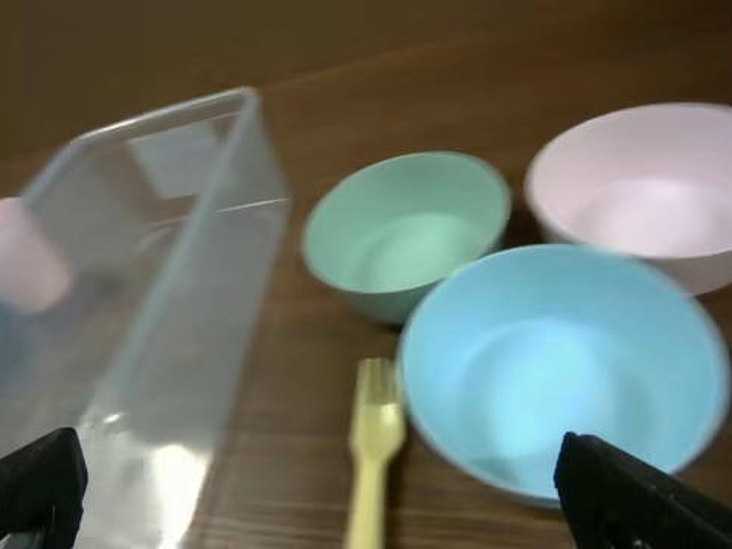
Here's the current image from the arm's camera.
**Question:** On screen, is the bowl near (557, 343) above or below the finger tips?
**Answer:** above

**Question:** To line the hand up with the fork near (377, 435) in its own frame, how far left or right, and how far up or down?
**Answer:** right: 2.0 cm, then down: 10.2 cm

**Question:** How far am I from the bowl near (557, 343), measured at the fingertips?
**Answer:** 19.6 cm

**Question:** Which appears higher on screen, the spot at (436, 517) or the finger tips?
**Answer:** the finger tips

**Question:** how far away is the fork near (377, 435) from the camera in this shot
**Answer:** 24.2 cm

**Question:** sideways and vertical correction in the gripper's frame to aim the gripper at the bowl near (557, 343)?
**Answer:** right: 11.4 cm, then down: 6.7 cm

